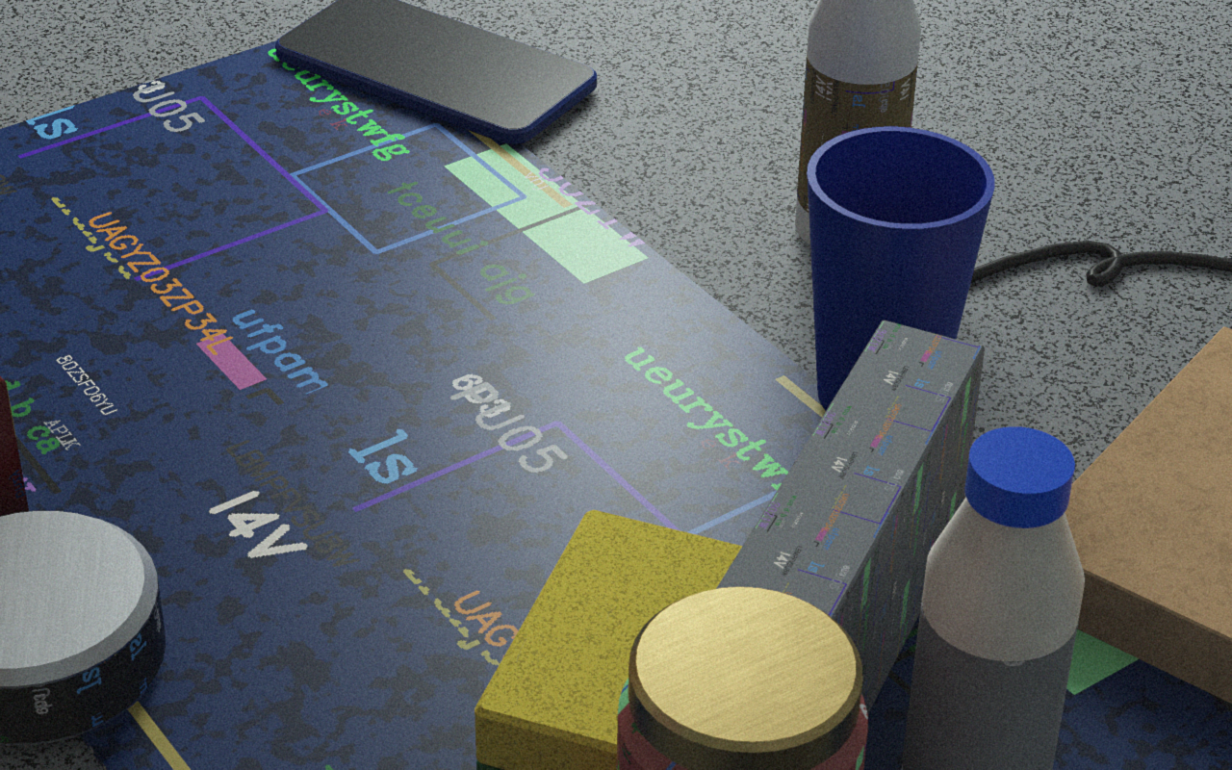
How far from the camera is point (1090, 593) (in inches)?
32.95

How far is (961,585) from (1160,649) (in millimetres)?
149

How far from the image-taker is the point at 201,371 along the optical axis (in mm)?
960

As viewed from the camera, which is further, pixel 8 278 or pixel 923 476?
pixel 8 278

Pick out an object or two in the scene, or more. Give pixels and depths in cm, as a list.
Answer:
- phone (439, 66): 113.1 cm

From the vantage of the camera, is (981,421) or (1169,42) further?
(1169,42)

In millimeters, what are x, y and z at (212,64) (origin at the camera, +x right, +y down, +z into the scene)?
(-189, -150, 1146)

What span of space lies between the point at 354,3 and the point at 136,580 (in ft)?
1.453

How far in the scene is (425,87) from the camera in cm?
111.7

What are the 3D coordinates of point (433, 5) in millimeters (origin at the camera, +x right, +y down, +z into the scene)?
(-89, -186, 1200)

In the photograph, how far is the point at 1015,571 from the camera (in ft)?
2.306

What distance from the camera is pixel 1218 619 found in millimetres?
816

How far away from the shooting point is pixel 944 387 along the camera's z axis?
81.7cm

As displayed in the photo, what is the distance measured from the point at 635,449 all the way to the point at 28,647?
0.813 ft

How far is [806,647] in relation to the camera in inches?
26.09

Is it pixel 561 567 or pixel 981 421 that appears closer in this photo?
pixel 561 567

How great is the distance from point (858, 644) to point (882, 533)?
38mm

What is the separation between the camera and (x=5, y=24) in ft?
3.869
